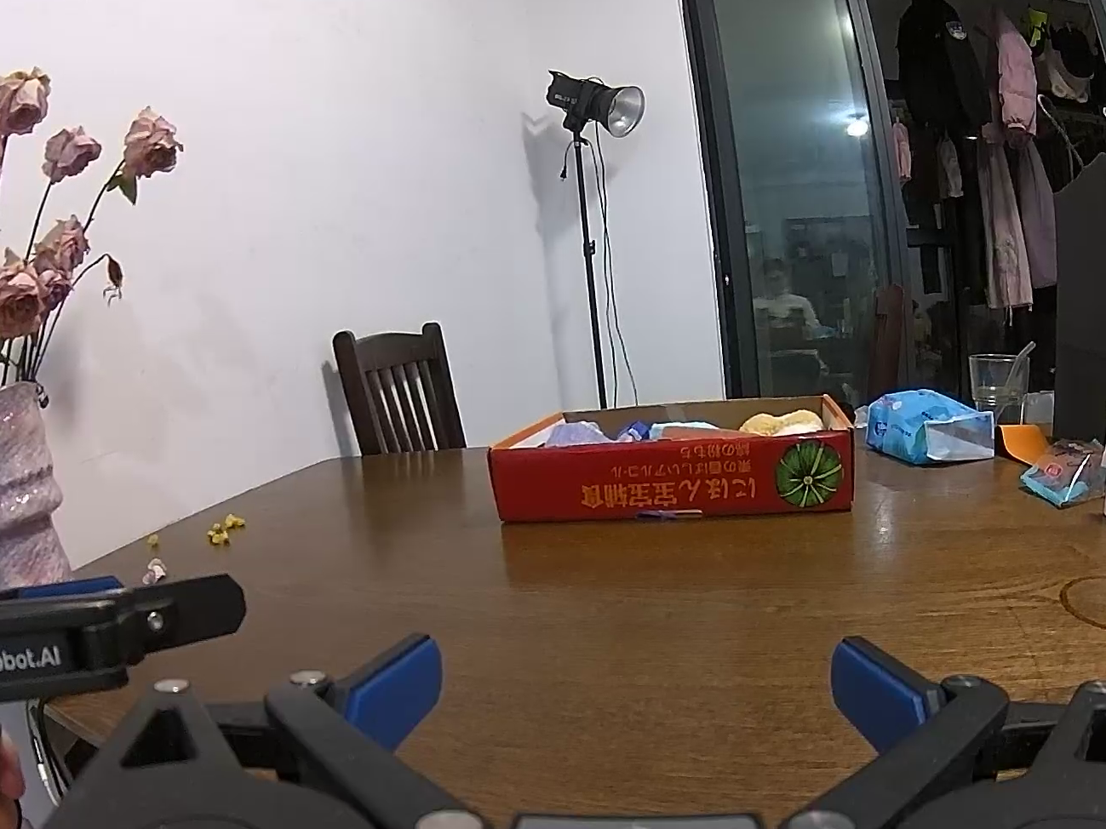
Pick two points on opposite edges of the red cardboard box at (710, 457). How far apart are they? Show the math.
Physical size ≈ 31.7 cm
Opposite edges: (490, 467), (852, 452)
Size in pixels = √((852 − 490)² + (467 − 452)²) = 362 px
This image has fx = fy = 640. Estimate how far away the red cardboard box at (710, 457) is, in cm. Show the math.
Depth = focal length × physical size / size in pixels = 640 × 31.7 / 362 = 56.0 cm
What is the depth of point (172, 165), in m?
0.50
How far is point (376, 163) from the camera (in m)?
1.18
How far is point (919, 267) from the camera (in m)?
3.21
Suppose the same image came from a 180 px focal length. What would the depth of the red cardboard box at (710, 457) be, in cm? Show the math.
Depth = focal length × physical size / size in pixels = 180 × 31.7 / 362 = 15.8 cm
